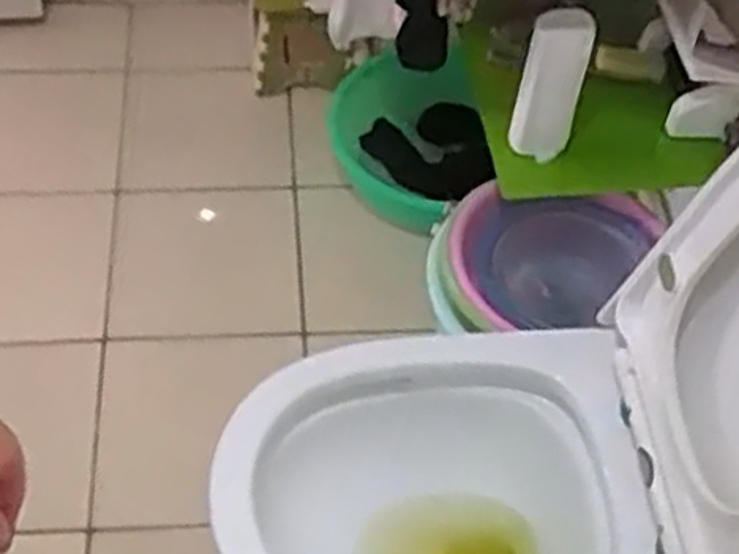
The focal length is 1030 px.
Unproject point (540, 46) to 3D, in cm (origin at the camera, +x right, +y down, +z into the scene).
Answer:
(19.8, -26.7, 119.1)

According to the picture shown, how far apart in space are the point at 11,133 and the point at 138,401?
59.9cm

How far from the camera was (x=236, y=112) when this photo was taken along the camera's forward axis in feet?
6.527

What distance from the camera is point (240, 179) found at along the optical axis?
1.916 metres

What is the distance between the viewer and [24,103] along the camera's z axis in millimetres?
1983

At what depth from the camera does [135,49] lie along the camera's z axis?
2.026 metres

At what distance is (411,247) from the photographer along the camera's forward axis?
180.5cm

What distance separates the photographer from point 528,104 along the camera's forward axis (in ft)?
4.084

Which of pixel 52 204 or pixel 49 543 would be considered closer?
pixel 49 543

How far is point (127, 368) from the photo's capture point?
71.73 inches

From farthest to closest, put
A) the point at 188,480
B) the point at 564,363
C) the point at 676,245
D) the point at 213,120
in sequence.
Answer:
1. the point at 213,120
2. the point at 188,480
3. the point at 564,363
4. the point at 676,245

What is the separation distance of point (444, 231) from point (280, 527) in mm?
473

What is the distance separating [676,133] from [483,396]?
1.535 feet

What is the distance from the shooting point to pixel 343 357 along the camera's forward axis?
1119 millimetres

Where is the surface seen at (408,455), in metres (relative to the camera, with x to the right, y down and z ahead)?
(0.044, 0.204, 1.188)

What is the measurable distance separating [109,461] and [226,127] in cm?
66.5

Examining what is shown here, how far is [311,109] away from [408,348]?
3.072 feet

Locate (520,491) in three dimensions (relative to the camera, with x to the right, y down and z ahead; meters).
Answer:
(0.168, 0.240, 1.166)

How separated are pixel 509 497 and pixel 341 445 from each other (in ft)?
0.650

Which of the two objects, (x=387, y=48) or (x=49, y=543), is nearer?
(x=49, y=543)

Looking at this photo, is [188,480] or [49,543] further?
[188,480]

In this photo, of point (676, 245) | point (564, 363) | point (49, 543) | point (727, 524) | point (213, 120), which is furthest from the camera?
point (213, 120)

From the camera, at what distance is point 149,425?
1.813 metres
